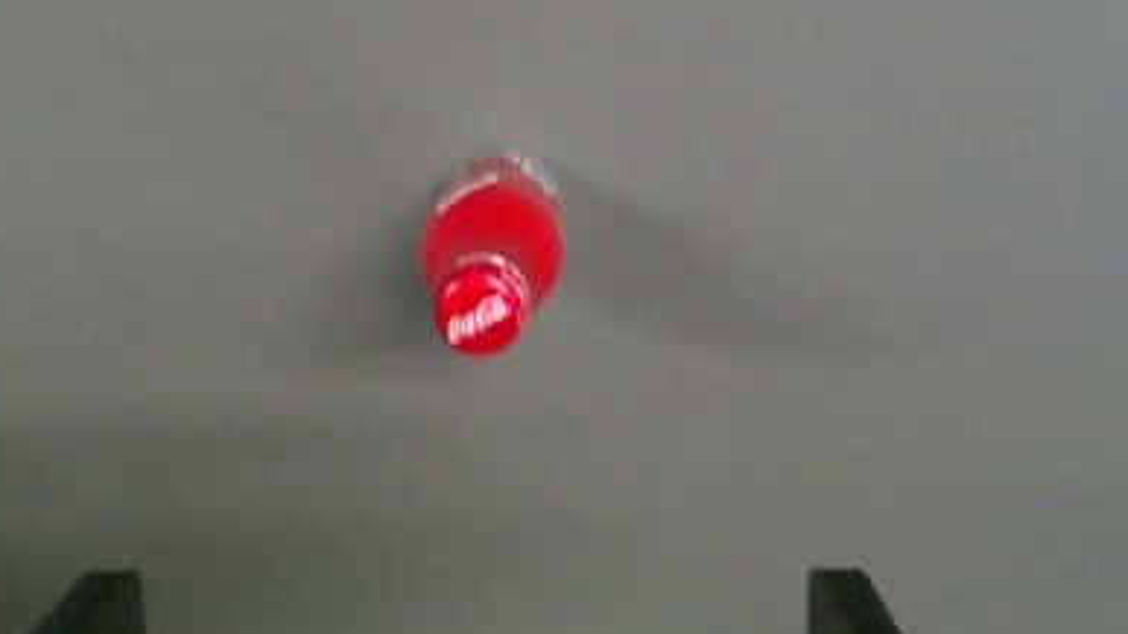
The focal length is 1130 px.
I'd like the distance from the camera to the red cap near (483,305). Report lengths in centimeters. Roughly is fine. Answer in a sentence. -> The distance between the lens and the red cap near (483,305) is 34 cm.
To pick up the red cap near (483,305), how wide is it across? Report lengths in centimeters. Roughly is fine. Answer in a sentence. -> To fit around the red cap near (483,305), the fingers should spread 3 cm.
